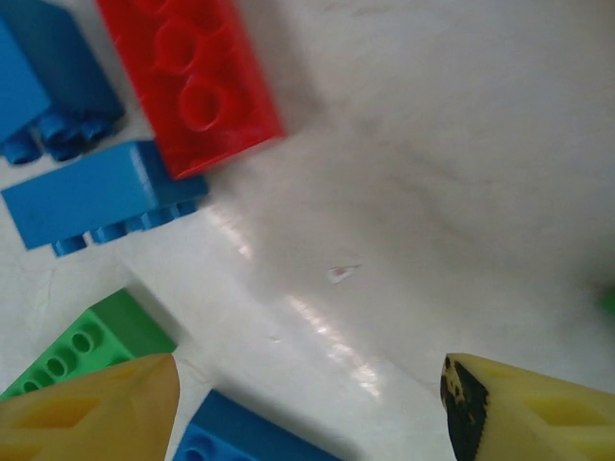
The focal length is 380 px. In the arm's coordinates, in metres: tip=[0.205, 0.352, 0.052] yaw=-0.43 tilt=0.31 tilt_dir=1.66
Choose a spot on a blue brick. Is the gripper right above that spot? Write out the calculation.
Blue brick: at (118, 191)
Where the gripper would land: (326, 311)
Error right in the image ≈ -0.054 m
Error up in the image ≈ 0.045 m
Image right, in the arm's axes = (cos(yaw), sin(yaw)) = (cos(-0.43), sin(-0.43)) = (0.909, -0.417)
Image up, in the arm's axes = (-sin(yaw), cos(yaw)) = (0.417, 0.909)
Move = error right * image right + error up * image up = -0.054 * (0.909, -0.417) + 0.045 * (0.417, 0.909) = (-0.030, 0.063) m
Target = tip + move = (0.205, 0.352) + (-0.030, 0.063) = (0.175, 0.415) m
Distance to move = sqrt((-0.030)^2 + 0.063^2) = 0.070 m
Lined up (within 0.02 m)? 0.070 >= 0.02, so no
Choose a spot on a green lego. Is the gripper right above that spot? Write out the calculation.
Green lego: at (113, 331)
Where the gripper would land: (326, 311)
Error right in the image ≈ -0.073 m
Error up in the image ≈ -0.005 m
Image right, in the arm's axes = (cos(yaw), sin(yaw)) = (cos(-0.43), sin(-0.43)) = (0.909, -0.417)
Image up, in the arm's axes = (-sin(yaw), cos(yaw)) = (0.417, 0.909)
Move = error right * image right + error up * image up = -0.073 * (0.909, -0.417) + (-0.005) * (0.417, 0.909) = (-0.068, 0.026) m
Target = tip + move = (0.205, 0.352) + (-0.068, 0.026) = (0.137, 0.378) m
Distance to move = sqrt((-0.068)^2 + 0.026^2) = 0.073 m
Lined up (within 0.02 m)? 0.073 >= 0.02, so no
